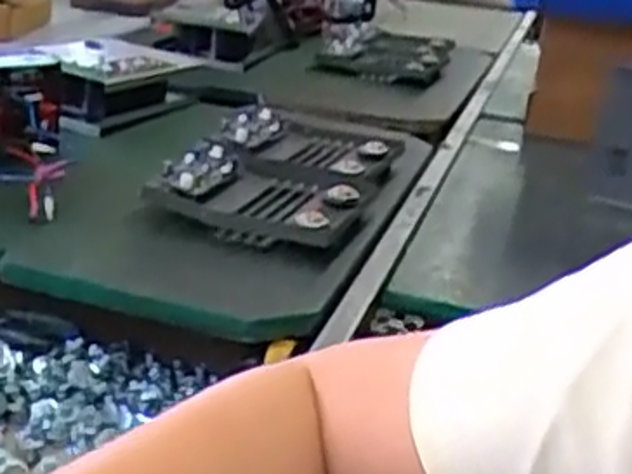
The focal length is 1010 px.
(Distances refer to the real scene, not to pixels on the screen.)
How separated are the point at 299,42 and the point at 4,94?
0.88 meters

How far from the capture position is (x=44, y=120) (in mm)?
995

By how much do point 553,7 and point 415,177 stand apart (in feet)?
1.14

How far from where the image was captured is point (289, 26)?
1738 mm

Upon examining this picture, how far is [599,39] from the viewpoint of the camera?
129.8cm

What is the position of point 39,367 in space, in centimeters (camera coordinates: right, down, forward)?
(-21.3, 10.0, 76.8)

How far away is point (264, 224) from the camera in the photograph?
897mm

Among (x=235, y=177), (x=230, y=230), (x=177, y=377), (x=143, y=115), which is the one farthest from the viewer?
(x=143, y=115)

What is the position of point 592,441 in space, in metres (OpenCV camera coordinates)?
(0.080, 0.059, 0.302)

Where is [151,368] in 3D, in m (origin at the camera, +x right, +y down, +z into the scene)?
(-0.130, 0.104, 0.794)

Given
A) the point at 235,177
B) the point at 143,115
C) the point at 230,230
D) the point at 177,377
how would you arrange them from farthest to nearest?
1. the point at 143,115
2. the point at 235,177
3. the point at 230,230
4. the point at 177,377

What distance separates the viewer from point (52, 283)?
78.3 centimetres

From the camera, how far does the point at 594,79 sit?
4.284 feet

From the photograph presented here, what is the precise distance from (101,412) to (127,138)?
50.7 cm

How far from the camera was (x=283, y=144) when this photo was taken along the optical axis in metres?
1.11

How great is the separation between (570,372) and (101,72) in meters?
0.92

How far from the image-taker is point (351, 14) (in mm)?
2053

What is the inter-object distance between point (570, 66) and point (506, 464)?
105.0cm

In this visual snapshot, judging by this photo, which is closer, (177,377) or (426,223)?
(177,377)

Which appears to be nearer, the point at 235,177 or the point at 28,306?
the point at 28,306

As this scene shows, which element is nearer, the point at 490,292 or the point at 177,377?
the point at 177,377

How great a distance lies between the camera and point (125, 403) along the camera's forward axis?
0.75 metres

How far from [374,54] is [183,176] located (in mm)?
838
